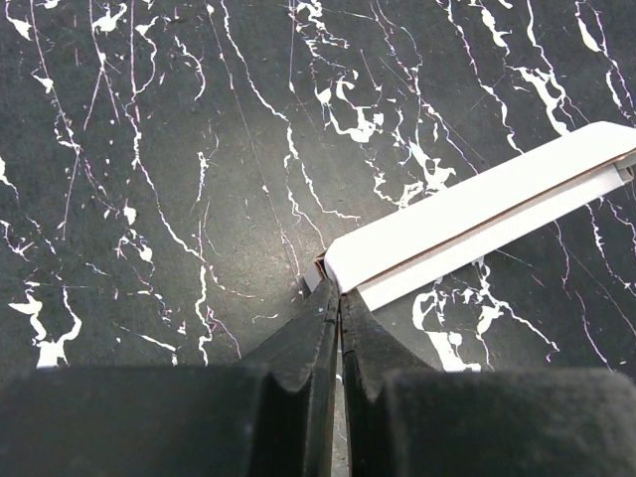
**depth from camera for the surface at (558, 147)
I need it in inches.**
about 6.2 inches

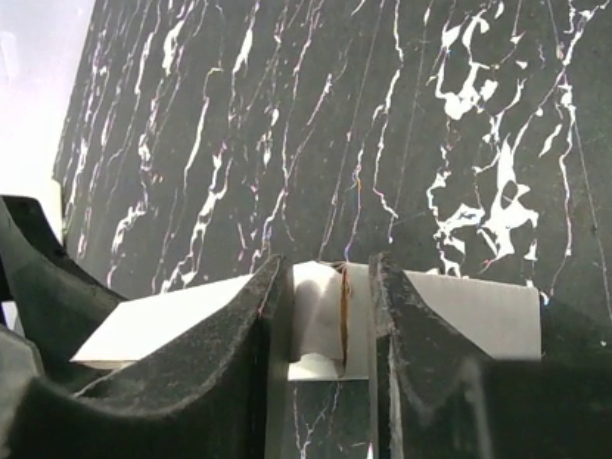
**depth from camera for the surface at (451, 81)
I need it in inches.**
about 9.4 inches

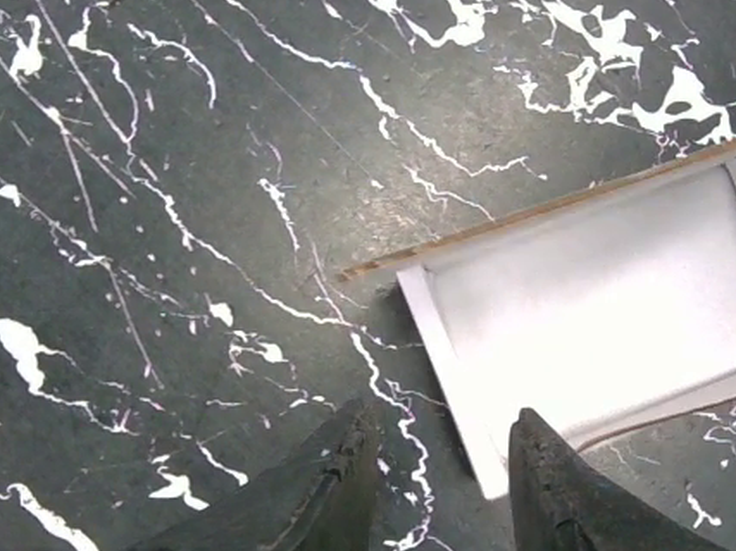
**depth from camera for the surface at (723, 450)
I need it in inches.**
about 10.0 inches

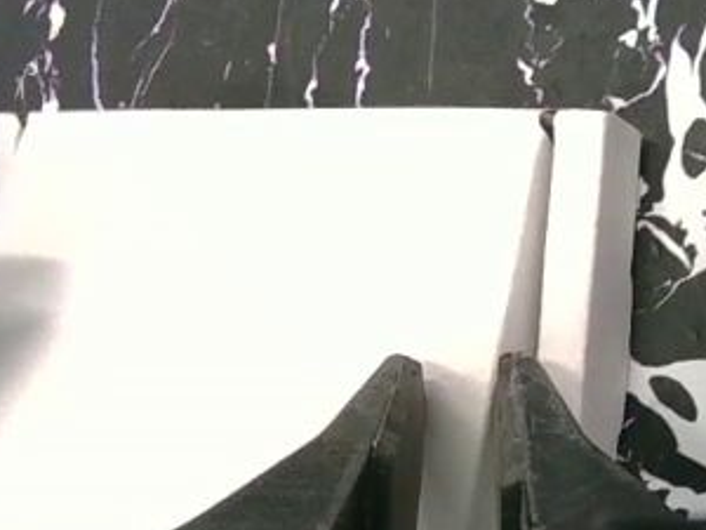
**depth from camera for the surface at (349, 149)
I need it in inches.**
about 6.9 inches

